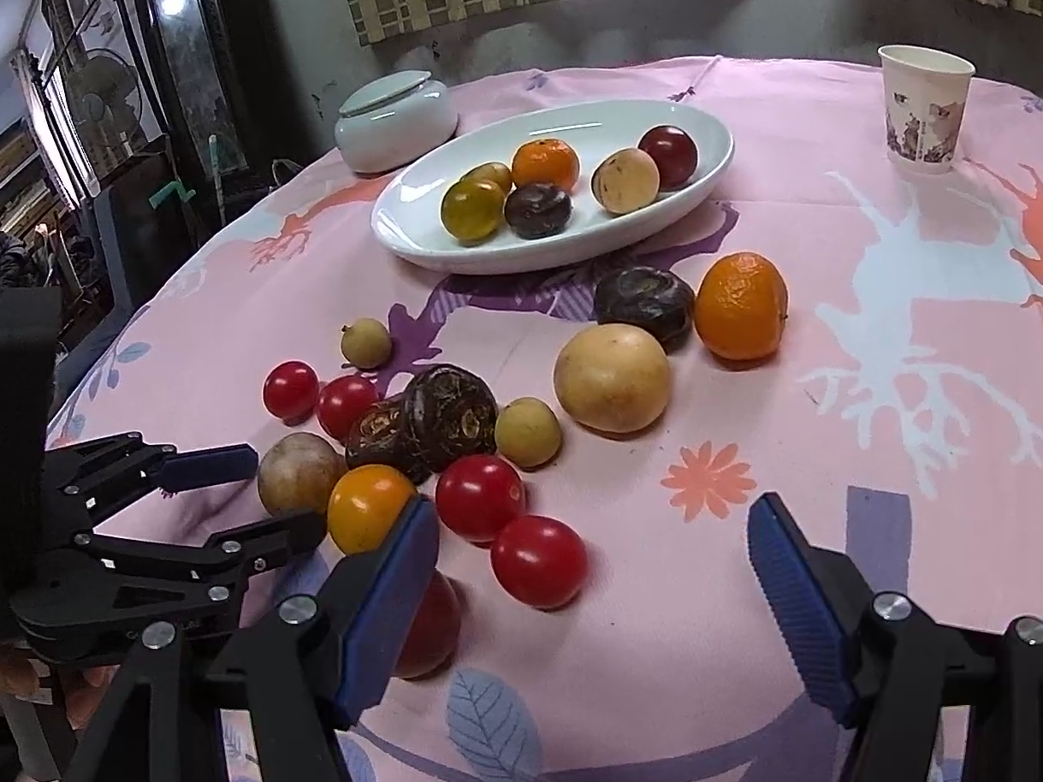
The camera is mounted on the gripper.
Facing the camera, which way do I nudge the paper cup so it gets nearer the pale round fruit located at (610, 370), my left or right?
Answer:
right
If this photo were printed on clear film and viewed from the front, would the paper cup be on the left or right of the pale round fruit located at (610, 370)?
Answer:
right
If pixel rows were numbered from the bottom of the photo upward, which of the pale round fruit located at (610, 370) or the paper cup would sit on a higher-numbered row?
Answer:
the paper cup
